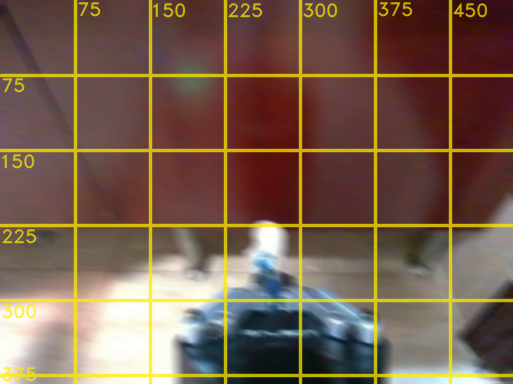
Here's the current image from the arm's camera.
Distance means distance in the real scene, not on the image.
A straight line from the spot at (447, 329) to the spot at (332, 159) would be 488 mm long.
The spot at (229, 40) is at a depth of 331 mm.
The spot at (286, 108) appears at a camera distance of 381 mm.
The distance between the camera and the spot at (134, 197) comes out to 489 mm.
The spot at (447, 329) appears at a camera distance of 631 mm.
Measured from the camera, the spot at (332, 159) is 430 mm away.
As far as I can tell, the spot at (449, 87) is 358 mm from the camera.
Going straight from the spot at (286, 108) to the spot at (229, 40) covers 106 mm.
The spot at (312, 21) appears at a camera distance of 315 mm.
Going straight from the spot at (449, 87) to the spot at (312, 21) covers 210 mm.
